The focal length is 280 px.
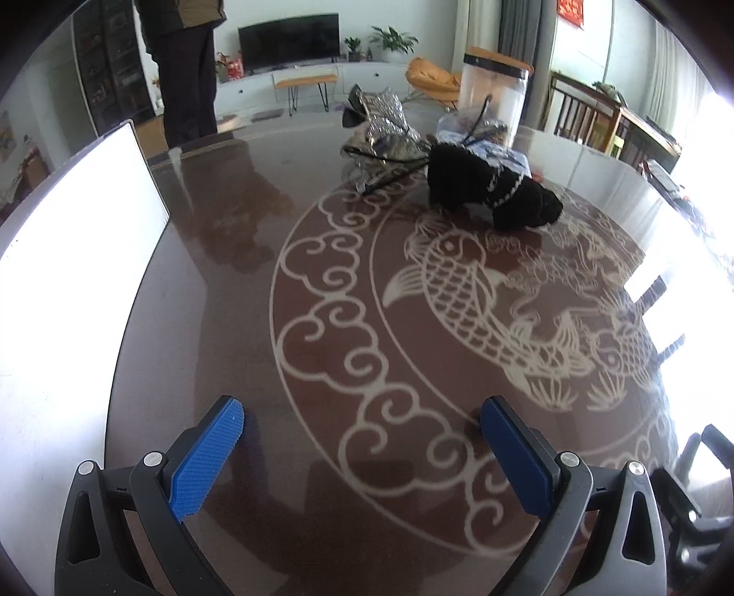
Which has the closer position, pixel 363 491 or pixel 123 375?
pixel 363 491

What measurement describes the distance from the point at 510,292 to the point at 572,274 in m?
0.068

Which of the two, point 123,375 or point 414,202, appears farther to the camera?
point 414,202

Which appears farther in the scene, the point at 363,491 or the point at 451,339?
the point at 451,339

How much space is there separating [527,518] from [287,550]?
10.2 cm

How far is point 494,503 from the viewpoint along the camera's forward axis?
3.57 inches

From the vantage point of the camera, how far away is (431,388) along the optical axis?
122 millimetres

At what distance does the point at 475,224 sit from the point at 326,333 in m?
0.133

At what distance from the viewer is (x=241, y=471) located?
10.0cm

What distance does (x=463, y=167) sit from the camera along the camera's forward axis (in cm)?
16.0

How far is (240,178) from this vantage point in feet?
0.763

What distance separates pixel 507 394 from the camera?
0.118 meters

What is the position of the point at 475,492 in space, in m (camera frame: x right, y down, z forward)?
(0.047, 0.073, 0.094)

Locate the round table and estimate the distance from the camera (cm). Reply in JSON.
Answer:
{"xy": [220, 284], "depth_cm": 15.7}

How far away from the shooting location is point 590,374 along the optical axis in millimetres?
121

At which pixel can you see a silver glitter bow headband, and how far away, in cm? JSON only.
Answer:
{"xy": [386, 129], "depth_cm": 19.2}

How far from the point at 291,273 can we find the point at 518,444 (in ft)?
0.460

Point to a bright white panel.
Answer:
(69, 275)

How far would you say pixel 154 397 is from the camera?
0.382ft

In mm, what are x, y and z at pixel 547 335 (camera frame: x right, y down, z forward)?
(106, 11, 135)
